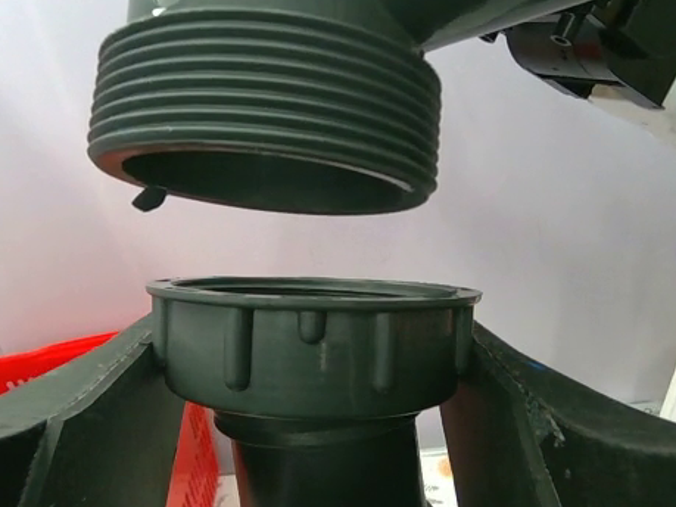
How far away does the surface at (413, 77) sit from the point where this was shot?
roughly 9.2 centimeters
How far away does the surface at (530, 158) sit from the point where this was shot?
roughly 65.9 centimeters
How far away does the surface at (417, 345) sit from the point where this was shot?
roughly 9.9 centimeters
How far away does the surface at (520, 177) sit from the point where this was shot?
roughly 67.0 centimeters
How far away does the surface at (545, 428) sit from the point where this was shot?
roughly 7.9 centimeters
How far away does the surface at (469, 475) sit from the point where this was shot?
roughly 11.8 centimeters
